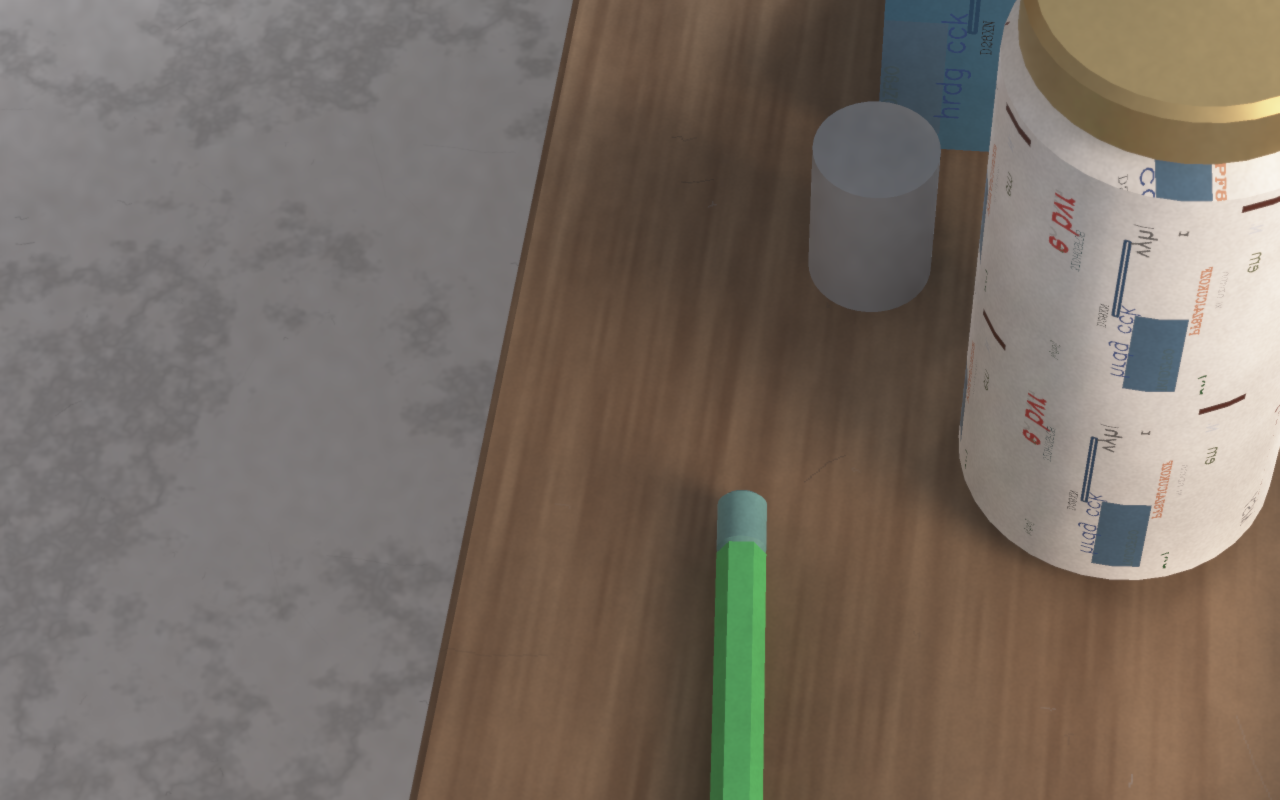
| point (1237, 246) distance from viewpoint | 21.8 inches |
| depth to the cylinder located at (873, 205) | 26.1 inches |
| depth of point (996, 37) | 27.1 inches |
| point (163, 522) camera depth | 69.2 inches |
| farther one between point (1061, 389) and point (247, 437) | point (247, 437) |
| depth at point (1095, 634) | 25.2 inches |
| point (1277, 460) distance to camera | 26.2 inches |
